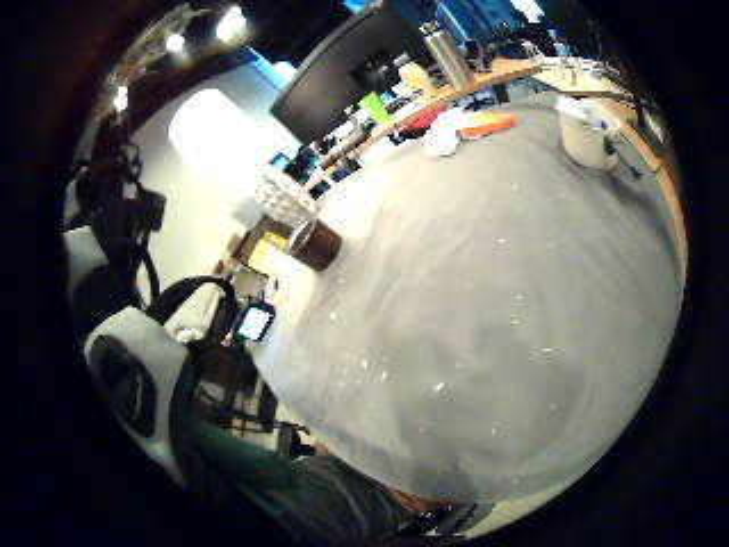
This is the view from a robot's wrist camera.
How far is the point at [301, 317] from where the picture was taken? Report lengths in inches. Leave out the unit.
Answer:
17.0
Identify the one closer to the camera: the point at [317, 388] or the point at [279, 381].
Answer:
point at [317, 388]
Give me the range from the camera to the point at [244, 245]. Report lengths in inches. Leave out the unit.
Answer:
86.3
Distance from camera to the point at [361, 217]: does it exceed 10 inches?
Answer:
Yes
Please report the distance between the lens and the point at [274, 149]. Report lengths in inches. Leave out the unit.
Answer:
95.6
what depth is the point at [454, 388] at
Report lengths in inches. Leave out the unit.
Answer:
5.9
